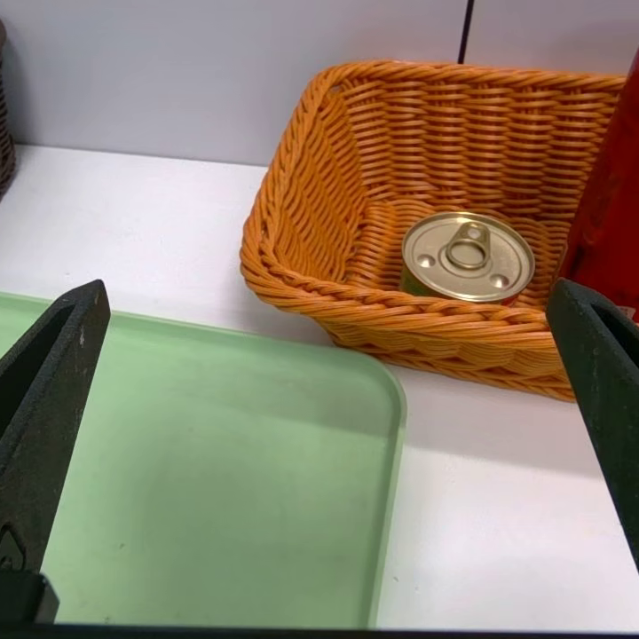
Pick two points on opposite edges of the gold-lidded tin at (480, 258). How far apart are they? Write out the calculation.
True size ≈ 6.5 cm
Edge pixels: (403, 248), (534, 265)
Apparent size = sqrt((534 - 403)^2 + (265 - 248)^2) = 132 px
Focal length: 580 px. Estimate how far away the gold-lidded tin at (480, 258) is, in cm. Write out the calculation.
Distance = focal length * true size / apparent size = 580 * 6.5 / 132 = 28.6 cm
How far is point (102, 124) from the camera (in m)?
0.45
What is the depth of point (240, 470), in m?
0.28
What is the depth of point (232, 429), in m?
0.29
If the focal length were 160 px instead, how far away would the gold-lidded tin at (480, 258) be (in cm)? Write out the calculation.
Distance = focal length * true size / apparent size = 160 * 6.5 / 132 = 7.9 cm
